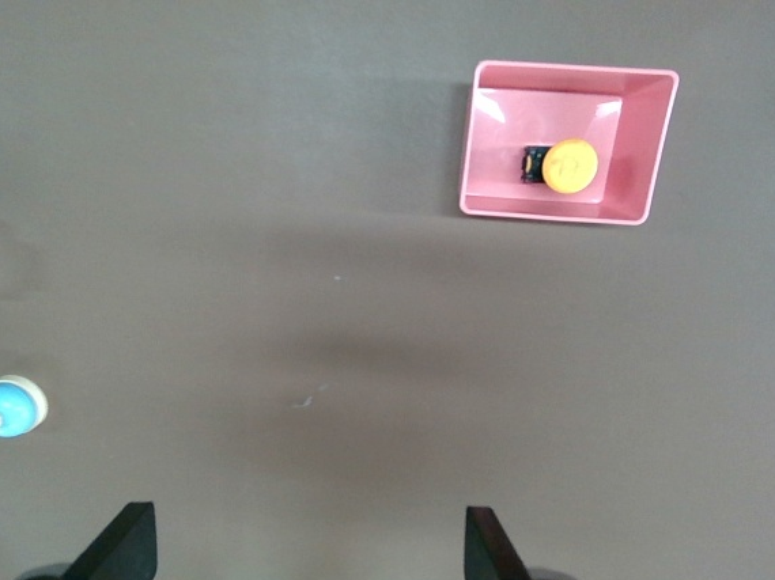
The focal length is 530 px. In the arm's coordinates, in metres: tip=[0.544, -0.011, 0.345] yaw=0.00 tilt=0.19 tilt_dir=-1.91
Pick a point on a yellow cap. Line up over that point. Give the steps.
Yellow cap: at (571, 159)
Where the gripper would land: (357, 283)
Error right in the image ≈ 0.160 m
Error up in the image ≈ 0.110 m
Image right, in the arm's axes = (cos(yaw), sin(yaw)) = (cos(0.00), sin(0.00)) = (1.000, 0.000)
Image up, in the arm's axes = (-sin(yaw), cos(yaw)) = (0.000, 1.000)
Move = error right × image right + error up × image up = 0.160 × (1.000, 0.000) + 0.110 × (0.000, 1.000) = (0.160, 0.110) m
Target = tip + move = (0.544, -0.011) + (0.160, 0.110) = (0.704, 0.099) m
Distance to move = √(0.160² + 0.110²) = 0.194 m
Lined up already (within 0.02 m)? 0.194 ≥ 0.02, so no
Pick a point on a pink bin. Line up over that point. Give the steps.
Pink bin: at (526, 105)
Where the gripper would land: (357, 283)
Error right in the image ≈ 0.146 m
Error up in the image ≈ 0.156 m
Image right, in the arm's axes = (cos(yaw), sin(yaw)) = (cos(0.00), sin(0.00)) = (1.000, 0.000)
Image up, in the arm's axes = (-sin(yaw), cos(yaw)) = (0.000, 1.000)
Move = error right × image right + error up × image up = 0.146 × (1.000, 0.000) + 0.156 × (0.000, 1.000) = (0.146, 0.156) m
Target = tip + move = (0.544, -0.011) + (0.146, 0.156) = (0.690, 0.145) m
Distance to move = √(0.146² + 0.156²) = 0.214 m
Lined up already (within 0.02 m)? 0.214 ≥ 0.02, so no
